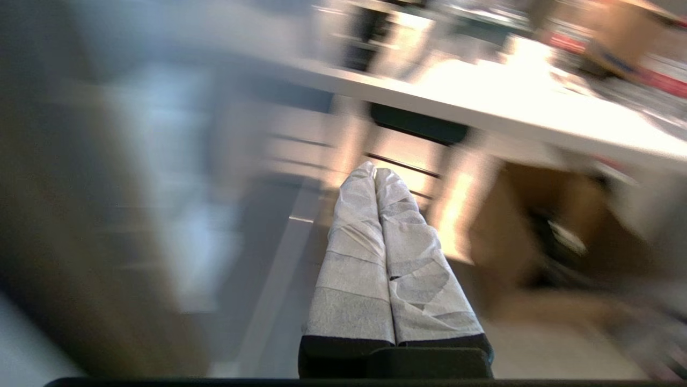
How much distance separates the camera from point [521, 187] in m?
1.36m
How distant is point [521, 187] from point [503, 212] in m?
0.17m
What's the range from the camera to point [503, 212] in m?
1.27m
